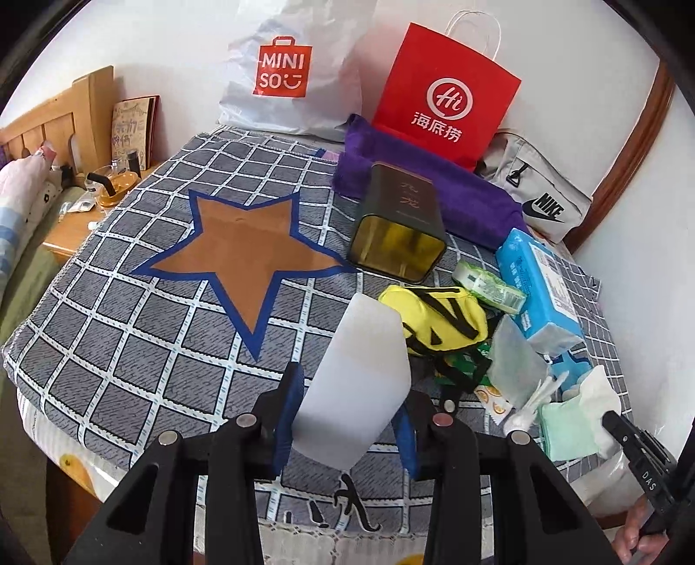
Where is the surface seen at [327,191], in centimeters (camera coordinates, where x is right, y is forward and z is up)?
(-1.9, 30.9, 13.7)

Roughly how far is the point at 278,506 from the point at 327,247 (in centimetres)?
22.2

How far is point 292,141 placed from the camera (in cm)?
37.4

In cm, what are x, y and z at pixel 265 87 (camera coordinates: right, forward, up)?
(-12.1, 30.2, 33.2)

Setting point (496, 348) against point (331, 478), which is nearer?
point (331, 478)

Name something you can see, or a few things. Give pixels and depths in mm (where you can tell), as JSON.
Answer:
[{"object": "bedside table", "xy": [82, 217]}, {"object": "checked cloth", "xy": [130, 330], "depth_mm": 150}, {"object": "dark tin box", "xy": [399, 226], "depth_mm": 212}, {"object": "purple cloth", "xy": [471, 205], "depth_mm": 422}, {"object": "white sponge block", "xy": [361, 374], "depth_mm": 80}, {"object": "white Miniso bag", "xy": [286, 74]}]

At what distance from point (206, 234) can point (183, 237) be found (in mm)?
24

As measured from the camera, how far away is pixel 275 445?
0.070 m

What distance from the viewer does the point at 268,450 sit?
68 mm

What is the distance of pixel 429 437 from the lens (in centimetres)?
7.3

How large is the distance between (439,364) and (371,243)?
0.119 meters

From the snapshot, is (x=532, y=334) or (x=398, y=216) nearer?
(x=398, y=216)

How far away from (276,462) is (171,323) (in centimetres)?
15.2

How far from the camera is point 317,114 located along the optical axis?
35.4 centimetres

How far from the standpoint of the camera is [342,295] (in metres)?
0.232

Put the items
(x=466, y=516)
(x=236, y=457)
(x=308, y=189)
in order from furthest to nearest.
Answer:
(x=308, y=189)
(x=236, y=457)
(x=466, y=516)

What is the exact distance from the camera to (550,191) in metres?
0.428

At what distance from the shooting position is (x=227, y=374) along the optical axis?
163 mm
